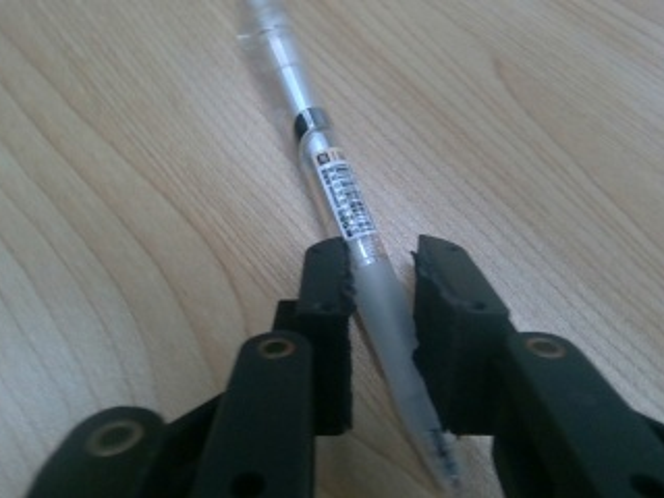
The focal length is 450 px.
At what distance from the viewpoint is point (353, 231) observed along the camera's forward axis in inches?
3.82

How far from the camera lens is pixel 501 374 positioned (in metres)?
0.066

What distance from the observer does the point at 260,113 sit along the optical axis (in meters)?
0.132

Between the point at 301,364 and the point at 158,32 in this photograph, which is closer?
the point at 301,364

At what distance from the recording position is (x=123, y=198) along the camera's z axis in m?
0.127

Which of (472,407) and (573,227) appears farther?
(573,227)

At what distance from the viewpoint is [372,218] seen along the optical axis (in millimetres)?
110

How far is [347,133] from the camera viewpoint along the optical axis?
0.422ft

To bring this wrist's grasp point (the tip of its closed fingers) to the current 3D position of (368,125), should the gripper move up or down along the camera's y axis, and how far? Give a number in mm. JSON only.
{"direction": "up", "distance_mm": 42}

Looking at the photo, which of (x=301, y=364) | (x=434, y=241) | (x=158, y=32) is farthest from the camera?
(x=158, y=32)

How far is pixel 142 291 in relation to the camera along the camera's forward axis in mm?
120

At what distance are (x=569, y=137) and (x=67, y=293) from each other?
5.64 inches

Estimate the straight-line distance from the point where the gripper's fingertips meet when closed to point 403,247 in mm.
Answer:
12

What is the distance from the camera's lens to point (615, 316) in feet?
0.360

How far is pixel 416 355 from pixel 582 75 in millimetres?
100

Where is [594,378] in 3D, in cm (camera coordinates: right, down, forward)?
(3.5, 1.7, 5.9)

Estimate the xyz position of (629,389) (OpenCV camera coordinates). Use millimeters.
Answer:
(71, 33, 105)

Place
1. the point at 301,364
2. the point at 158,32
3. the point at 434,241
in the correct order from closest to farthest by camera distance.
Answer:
the point at 301,364
the point at 434,241
the point at 158,32

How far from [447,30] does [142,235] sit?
108 millimetres

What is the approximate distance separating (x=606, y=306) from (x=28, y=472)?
0.482ft

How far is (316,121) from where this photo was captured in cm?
12.4

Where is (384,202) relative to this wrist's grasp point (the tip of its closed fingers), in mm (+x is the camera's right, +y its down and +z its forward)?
(3, -19, 10)

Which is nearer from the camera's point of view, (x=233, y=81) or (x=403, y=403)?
(x=403, y=403)

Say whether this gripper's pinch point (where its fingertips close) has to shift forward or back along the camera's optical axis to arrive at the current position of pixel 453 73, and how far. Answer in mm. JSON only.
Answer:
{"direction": "forward", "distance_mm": 20}

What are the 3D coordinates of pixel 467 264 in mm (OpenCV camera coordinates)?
(25, 3, 84)

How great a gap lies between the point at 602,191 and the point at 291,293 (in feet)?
0.286
